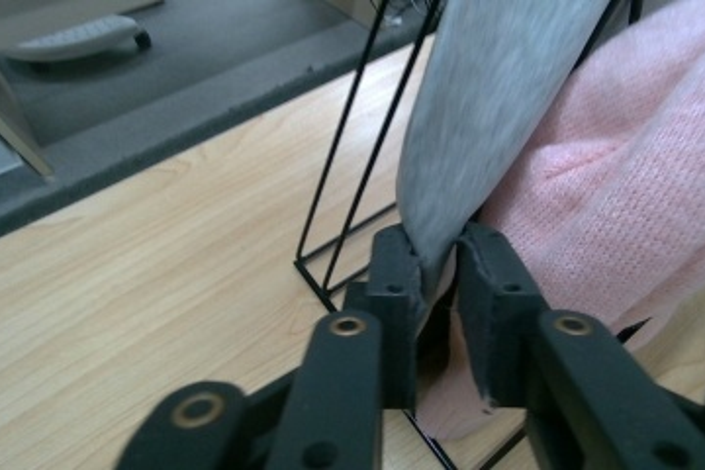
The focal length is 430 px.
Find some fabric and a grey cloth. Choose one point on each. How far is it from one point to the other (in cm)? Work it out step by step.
Fabric: pixel (658, 171), depth ~ 9.0 cm
Grey cloth: pixel (508, 44), depth ~ 8.2 cm
Offset in the image plane ~ 4.2 cm
Depth offset = 9.0 - 8.2 = 0.8 cm
Straight-line distance = sqrt(offset in the image plane**2 + depth offset**2) = sqrt(4.2**2 + 0.8**2) = 4.3 cm
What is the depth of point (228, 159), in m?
0.328
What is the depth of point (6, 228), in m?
1.030
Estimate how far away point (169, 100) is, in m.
1.313
